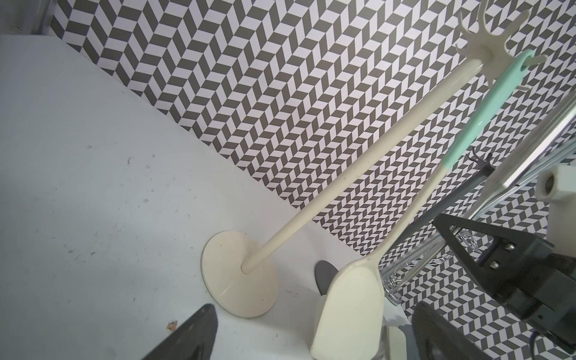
the mint-green handle L-R distance from jaws: Right by 17.3 cm
forward gap from the jaw tips along the tool axis to the mint-green handle: 13.2 cm
the mint-green handle vertical misalignment, end effector frame: Up by 10.1 cm
